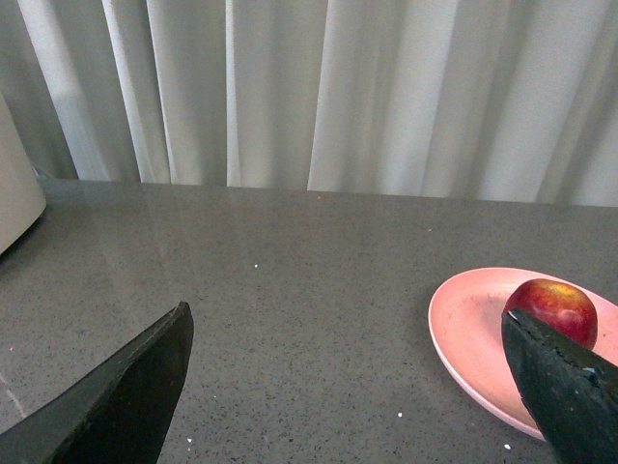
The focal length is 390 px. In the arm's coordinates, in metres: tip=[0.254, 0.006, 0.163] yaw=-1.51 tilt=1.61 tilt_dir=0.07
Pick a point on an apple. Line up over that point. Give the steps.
Apple: at (554, 306)
Where the gripper would land: below the picture
Gap right in the picture: about 0.224 m
Gap up in the picture: about 0.205 m
Picture right, in the arm's axes = (cos(yaw), sin(yaw)) = (cos(-1.51), sin(-1.51)) = (0.061, -0.998)
Picture up, in the arm's axes = (-sin(yaw), cos(yaw)) = (0.998, 0.061)
Move = gap right * picture right + gap up * picture up = 0.224 * (0.061, -0.998) + 0.205 * (0.998, 0.061) = (0.218, -0.211) m
Target = tip + move = (0.254, 0.006) + (0.218, -0.211) = (0.472, -0.205) m
Length of the move = sqrt(0.218^2 + (-0.211)^2) = 0.303 m
Already lined up (within 0.02 m)? 0.303 >= 0.02, so no
